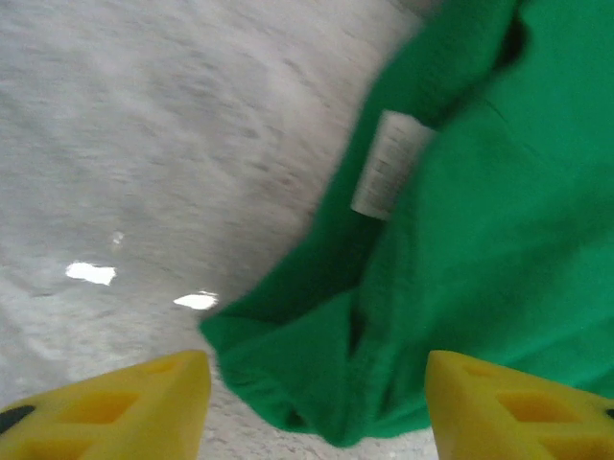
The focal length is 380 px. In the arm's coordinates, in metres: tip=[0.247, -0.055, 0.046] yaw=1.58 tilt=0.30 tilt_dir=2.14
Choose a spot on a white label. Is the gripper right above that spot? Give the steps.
White label: at (389, 162)
Where the gripper would land: (313, 364)
Error right in the picture ≈ 0.028 m
Error up in the picture ≈ 0.048 m
Picture right, in the arm's axes = (cos(yaw), sin(yaw)) = (cos(1.58), sin(1.58)) = (-0.009, 1.000)
Picture up, in the arm's axes = (-sin(yaw), cos(yaw)) = (-1.000, -0.009)
Move = error right × picture right + error up × picture up = 0.028 × (-0.009, 1.000) + 0.048 × (-1.000, -0.009) = (-0.048, 0.028) m
Goal = tip + move = (0.247, -0.055) + (-0.048, 0.028) = (0.199, -0.027) m
Distance to move = √((-0.048)² + 0.028²) = 0.056 m
Lined up (within 0.02 m)? 0.056 ≥ 0.02, so no
